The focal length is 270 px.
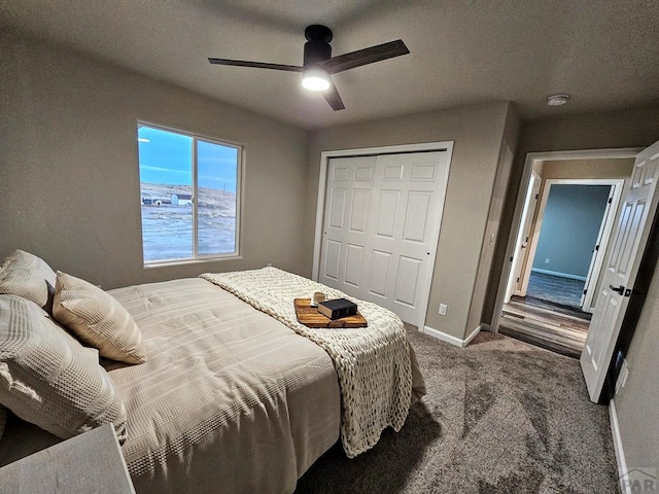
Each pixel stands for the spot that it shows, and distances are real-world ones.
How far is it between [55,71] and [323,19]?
2.14 meters

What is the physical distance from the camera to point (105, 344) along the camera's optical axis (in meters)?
1.05

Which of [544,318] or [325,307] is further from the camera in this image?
[544,318]

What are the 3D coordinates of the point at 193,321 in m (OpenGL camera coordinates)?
(-0.77, -0.42, -1.49)

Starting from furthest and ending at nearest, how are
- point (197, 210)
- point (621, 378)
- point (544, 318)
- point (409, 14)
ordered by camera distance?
point (544, 318) > point (197, 210) > point (621, 378) > point (409, 14)

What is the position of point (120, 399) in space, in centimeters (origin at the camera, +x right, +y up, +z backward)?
(-67, -49, -85)

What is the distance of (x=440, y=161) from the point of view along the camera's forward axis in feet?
9.28

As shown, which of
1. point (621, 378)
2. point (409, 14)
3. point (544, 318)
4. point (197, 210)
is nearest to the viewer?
point (409, 14)

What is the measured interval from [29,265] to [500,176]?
3498 mm

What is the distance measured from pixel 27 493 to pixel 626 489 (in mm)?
2339

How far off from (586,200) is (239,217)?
303 inches

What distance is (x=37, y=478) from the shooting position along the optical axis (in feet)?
1.77

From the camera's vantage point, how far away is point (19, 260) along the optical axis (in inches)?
51.8

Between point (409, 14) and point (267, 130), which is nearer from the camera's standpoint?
point (409, 14)

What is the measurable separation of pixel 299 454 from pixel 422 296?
2.23 metres

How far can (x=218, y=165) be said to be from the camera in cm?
322

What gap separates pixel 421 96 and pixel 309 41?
48.7 inches

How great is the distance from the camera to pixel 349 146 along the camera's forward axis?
3477mm

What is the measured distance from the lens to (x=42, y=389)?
27.4 inches

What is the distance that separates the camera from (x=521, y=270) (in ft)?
14.8

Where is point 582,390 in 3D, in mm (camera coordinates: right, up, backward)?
(2052, -1166, -2152)

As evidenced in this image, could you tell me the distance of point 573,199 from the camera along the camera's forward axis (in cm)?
632

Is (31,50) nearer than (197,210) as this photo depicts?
Yes
